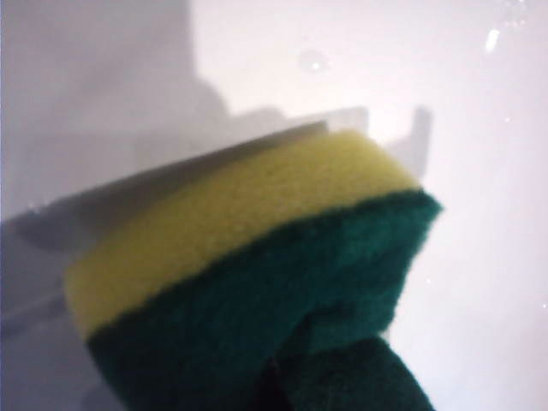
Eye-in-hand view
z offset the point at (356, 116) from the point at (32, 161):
25 millimetres.
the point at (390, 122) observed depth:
98 millimetres.
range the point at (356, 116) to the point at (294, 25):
26 millimetres.
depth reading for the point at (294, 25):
78 millimetres.
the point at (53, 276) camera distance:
78 millimetres.
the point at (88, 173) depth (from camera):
70 millimetres.
